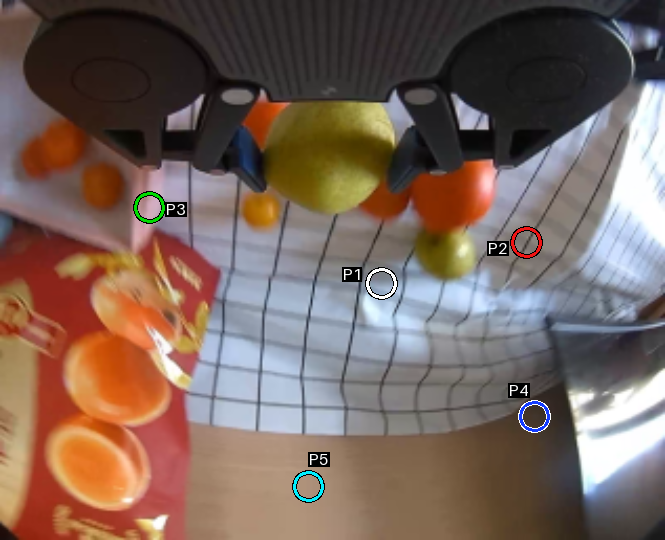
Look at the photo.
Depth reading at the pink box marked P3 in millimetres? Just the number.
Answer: 227
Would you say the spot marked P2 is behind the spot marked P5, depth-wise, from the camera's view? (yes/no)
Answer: yes
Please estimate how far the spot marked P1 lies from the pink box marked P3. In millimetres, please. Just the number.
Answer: 242
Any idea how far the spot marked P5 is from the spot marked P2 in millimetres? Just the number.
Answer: 366
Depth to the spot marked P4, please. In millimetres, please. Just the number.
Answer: 351
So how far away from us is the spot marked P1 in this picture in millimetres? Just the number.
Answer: 330
